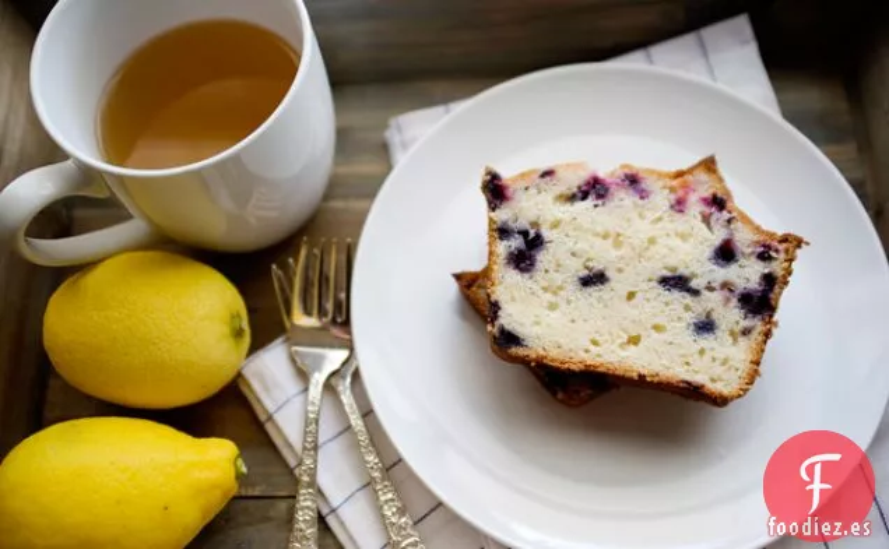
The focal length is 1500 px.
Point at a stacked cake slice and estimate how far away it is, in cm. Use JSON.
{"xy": [629, 281], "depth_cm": 54.0}
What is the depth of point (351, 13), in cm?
62.7
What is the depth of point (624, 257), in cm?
54.3
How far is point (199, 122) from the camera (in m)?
0.565
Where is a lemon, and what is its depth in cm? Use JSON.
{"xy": [147, 330], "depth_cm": 54.0}
